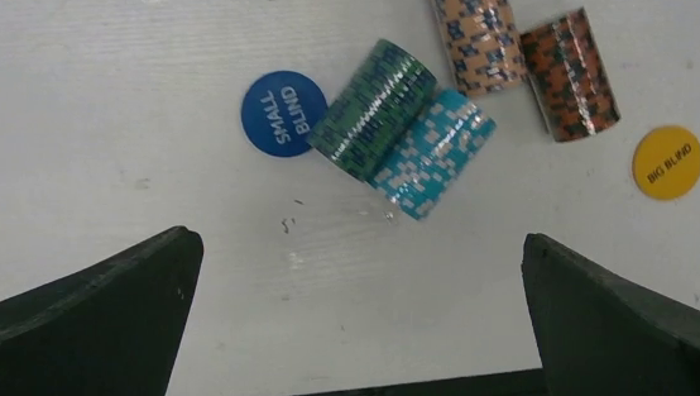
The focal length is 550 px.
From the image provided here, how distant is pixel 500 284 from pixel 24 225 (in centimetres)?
28.1

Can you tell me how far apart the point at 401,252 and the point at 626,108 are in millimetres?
166

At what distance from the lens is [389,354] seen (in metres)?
0.346

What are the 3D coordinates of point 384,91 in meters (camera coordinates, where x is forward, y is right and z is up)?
(0.277, 0.018, 0.054)

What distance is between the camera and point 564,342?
113 millimetres

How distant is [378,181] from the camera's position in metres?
0.293

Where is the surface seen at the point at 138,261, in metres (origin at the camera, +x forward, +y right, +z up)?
(0.117, -0.044, -0.013)

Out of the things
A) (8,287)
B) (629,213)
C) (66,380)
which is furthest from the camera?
(629,213)

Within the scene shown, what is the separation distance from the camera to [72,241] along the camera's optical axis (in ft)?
1.031

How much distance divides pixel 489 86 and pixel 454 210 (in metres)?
0.083

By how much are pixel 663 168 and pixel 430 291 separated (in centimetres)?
16.9

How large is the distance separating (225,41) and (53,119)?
0.102m

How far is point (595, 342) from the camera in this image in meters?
0.096

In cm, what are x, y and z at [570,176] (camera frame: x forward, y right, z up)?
(33.5, 13.8, 1.4)

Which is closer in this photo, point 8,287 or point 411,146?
point 411,146

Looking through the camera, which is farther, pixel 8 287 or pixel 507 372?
pixel 507 372

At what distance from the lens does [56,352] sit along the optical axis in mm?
88

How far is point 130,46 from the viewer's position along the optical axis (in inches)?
11.69

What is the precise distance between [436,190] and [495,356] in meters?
0.133

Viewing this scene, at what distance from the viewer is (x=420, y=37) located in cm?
31.0

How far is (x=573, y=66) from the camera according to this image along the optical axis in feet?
0.932

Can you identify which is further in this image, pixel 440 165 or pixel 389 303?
pixel 389 303

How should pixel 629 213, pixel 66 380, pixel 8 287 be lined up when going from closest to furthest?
pixel 66 380
pixel 8 287
pixel 629 213
